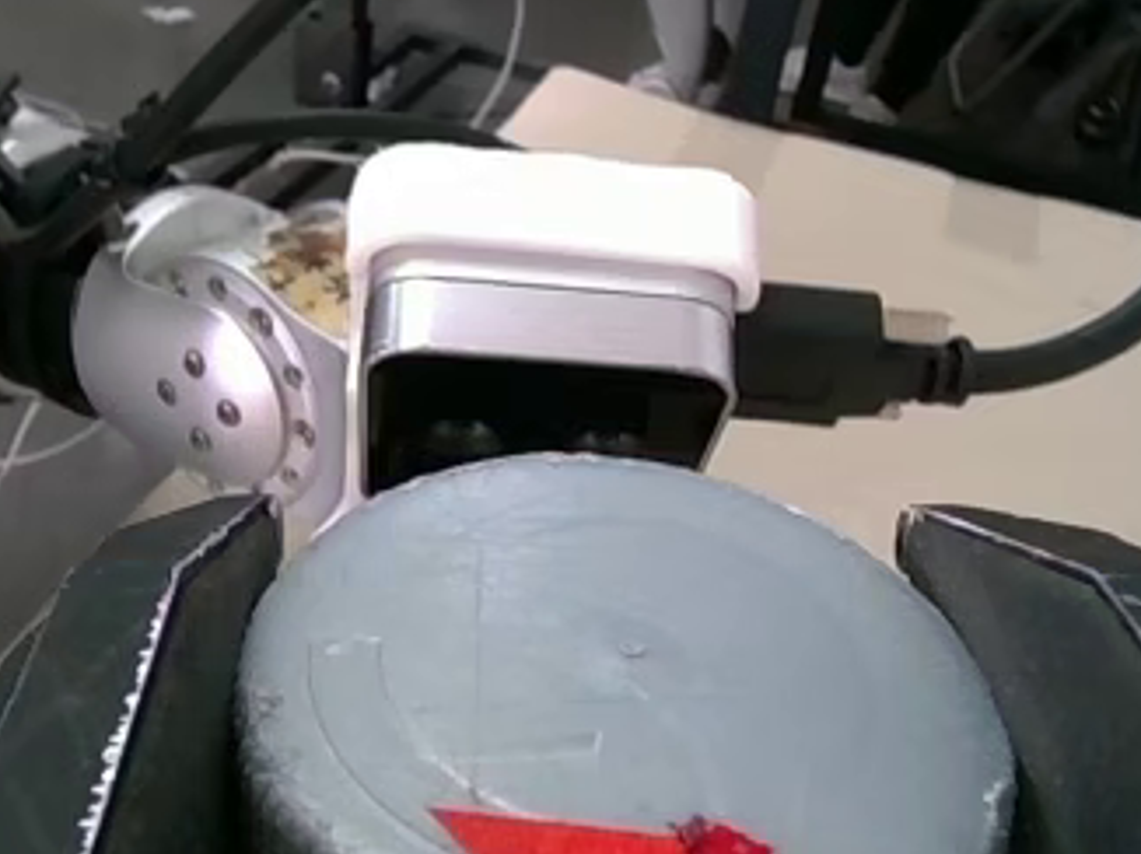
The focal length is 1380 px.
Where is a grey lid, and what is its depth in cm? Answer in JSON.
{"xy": [614, 645], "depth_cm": 8.3}
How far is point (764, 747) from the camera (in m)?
0.078
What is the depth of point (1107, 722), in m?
0.072
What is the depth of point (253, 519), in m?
0.090
